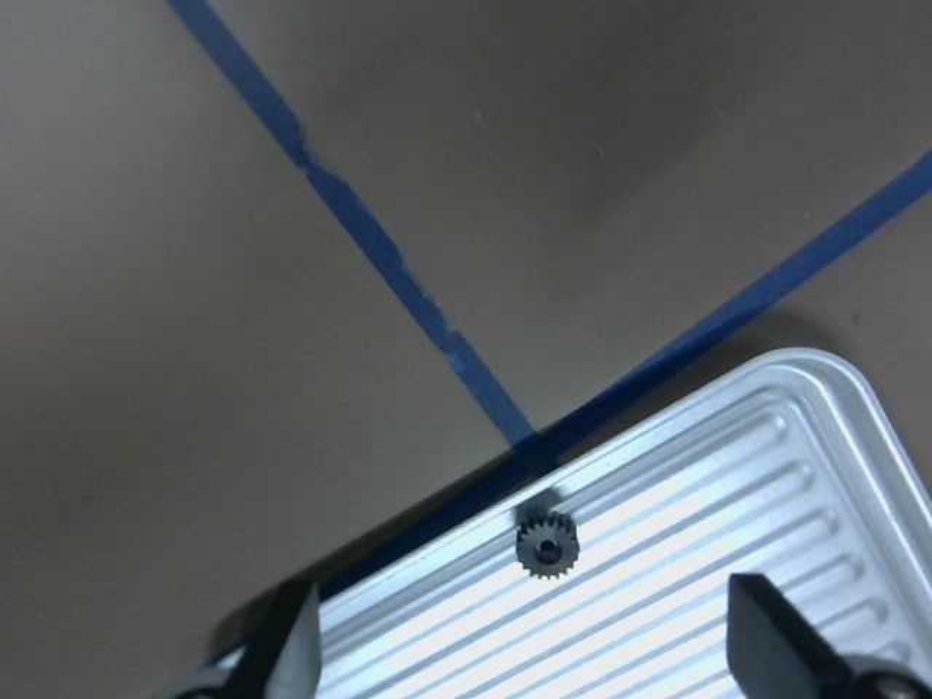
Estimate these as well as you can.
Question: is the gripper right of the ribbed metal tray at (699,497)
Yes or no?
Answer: No

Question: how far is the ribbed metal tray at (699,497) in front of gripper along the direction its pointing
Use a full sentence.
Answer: The remaining forward travel before the fingers are even with the ribbed metal tray at (699,497) is 83 millimetres.

